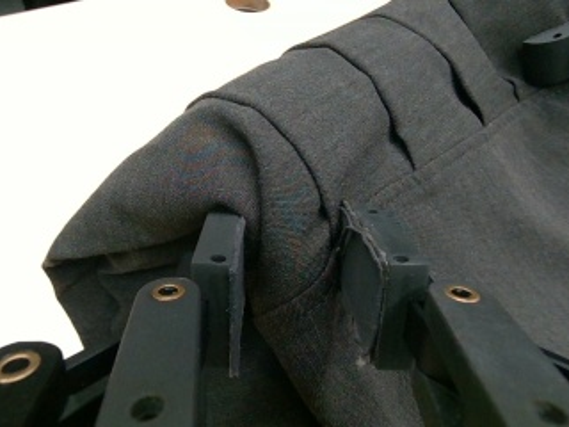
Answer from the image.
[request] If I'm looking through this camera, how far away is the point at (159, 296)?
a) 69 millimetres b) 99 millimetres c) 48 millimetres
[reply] a) 69 millimetres
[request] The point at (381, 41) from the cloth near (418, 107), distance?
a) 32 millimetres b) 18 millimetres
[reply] a) 32 millimetres
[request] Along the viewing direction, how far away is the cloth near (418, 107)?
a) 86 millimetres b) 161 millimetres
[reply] b) 161 millimetres
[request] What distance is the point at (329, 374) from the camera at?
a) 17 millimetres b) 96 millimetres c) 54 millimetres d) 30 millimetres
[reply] b) 96 millimetres
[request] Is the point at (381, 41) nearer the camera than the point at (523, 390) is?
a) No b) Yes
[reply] a) No
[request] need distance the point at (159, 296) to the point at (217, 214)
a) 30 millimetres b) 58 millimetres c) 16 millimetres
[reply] a) 30 millimetres
